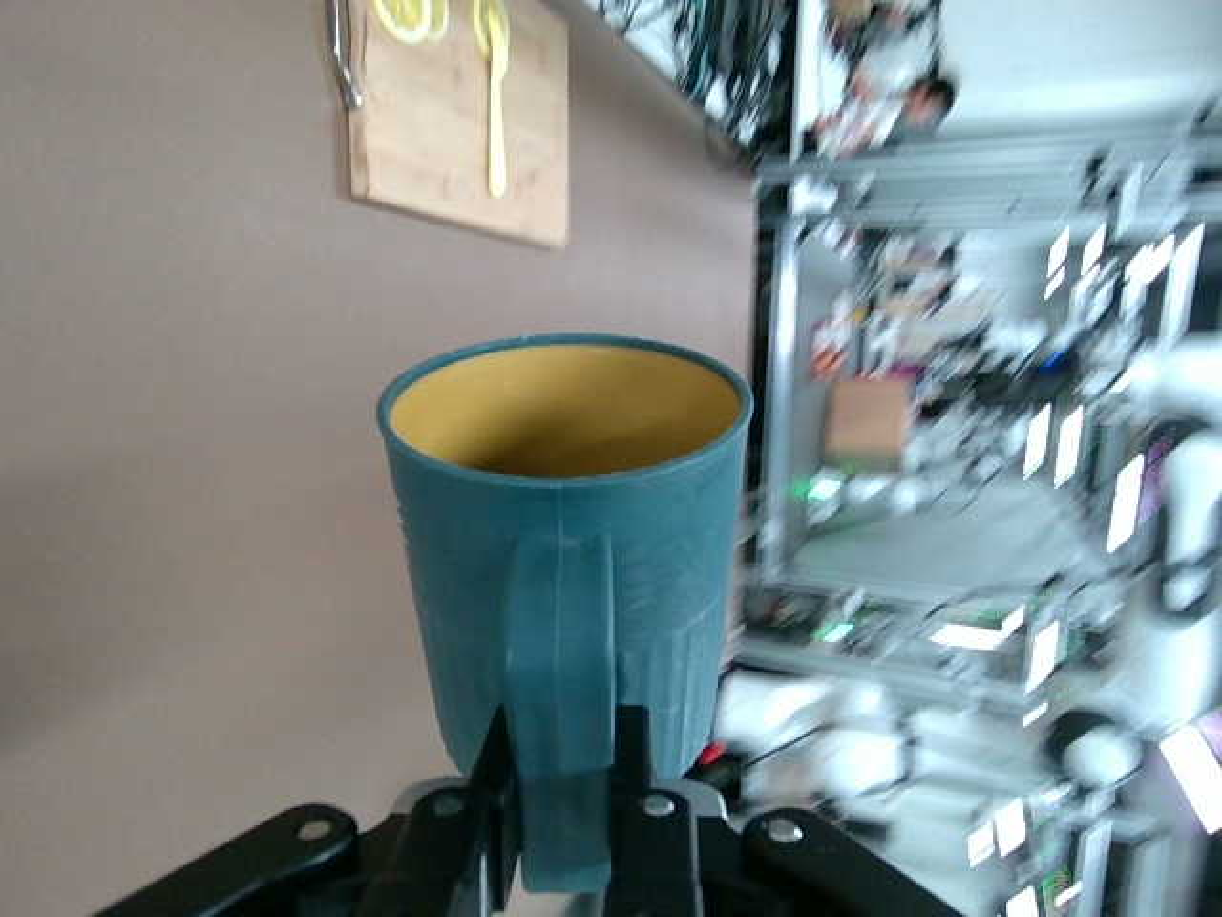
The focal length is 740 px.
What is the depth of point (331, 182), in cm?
53.7
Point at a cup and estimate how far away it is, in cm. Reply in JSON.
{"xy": [562, 514], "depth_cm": 13.2}
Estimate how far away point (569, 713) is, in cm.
12.3
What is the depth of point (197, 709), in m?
0.471
